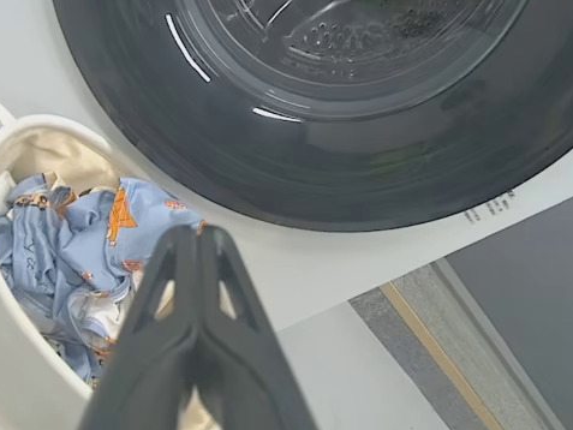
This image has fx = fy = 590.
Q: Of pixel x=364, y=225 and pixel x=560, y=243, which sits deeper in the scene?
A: Pixel x=560, y=243.
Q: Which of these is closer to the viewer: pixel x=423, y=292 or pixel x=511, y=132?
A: Pixel x=511, y=132.
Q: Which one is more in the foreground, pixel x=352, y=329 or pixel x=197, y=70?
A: Pixel x=197, y=70.
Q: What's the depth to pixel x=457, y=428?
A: About 5.2 feet.
